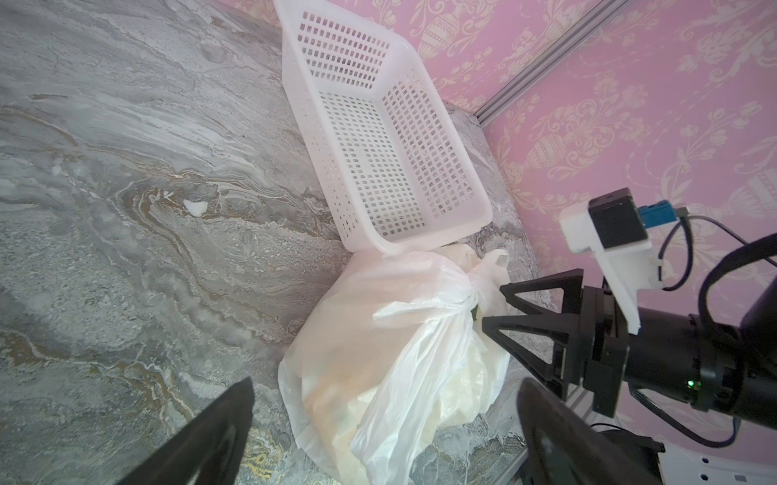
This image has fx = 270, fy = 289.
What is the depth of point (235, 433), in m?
0.084
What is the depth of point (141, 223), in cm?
25.4
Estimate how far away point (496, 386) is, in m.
0.272
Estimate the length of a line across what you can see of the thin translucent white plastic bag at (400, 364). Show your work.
Actual size ≈ 22.2 cm
Edges: (280, 365), (507, 364)
Size in pixels = √((507 − 280)² + (365 − 364)²) = 227 px
